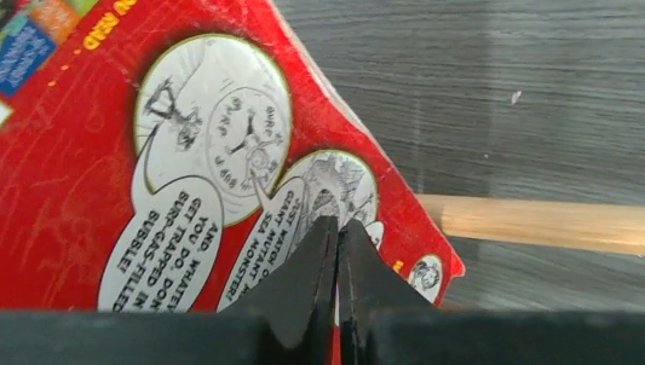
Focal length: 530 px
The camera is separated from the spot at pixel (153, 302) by 11.3 cm.
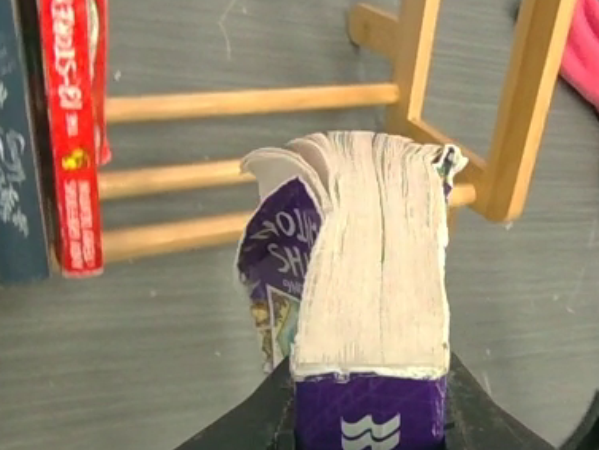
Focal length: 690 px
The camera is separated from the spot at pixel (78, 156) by 28.7 cm.
